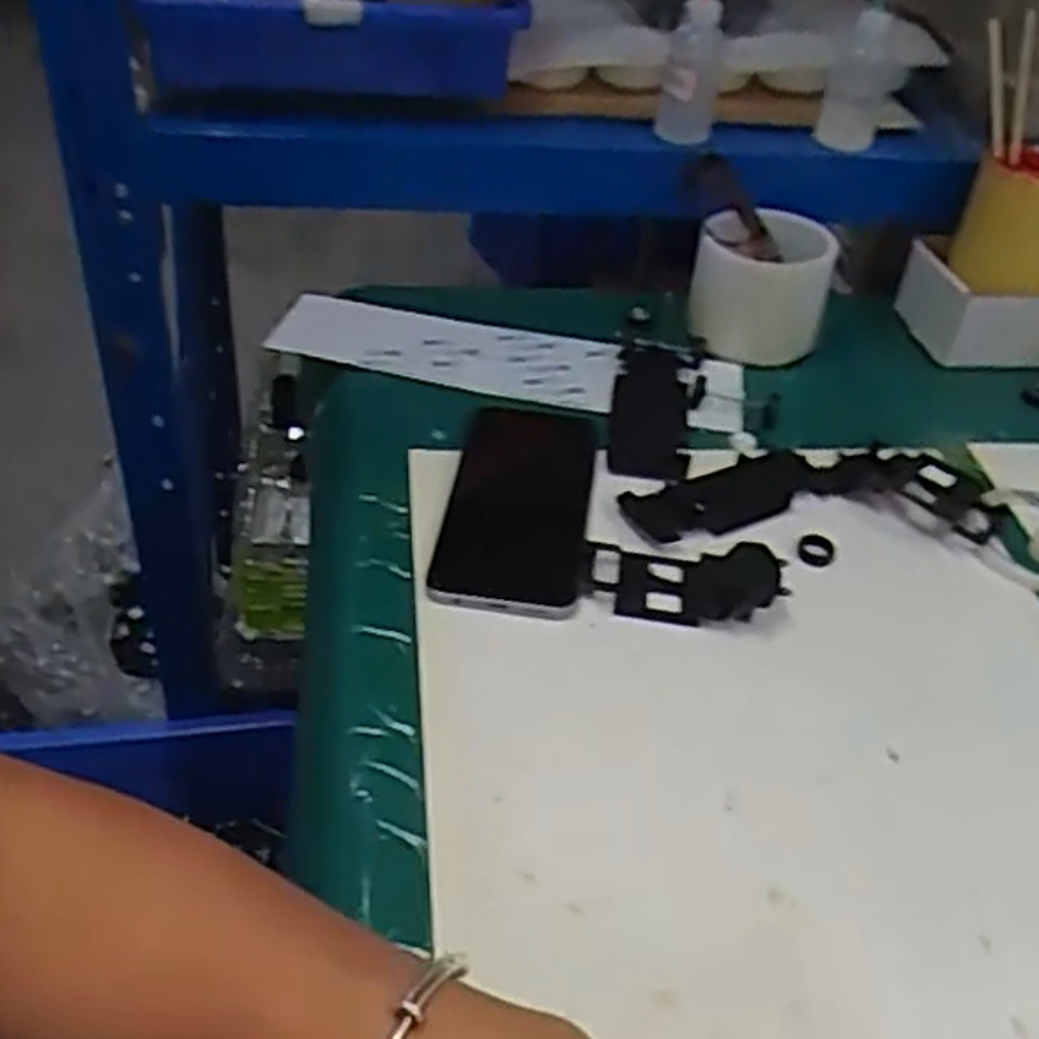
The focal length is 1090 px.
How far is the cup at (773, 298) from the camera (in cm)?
72.4
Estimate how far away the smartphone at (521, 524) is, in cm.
58.7
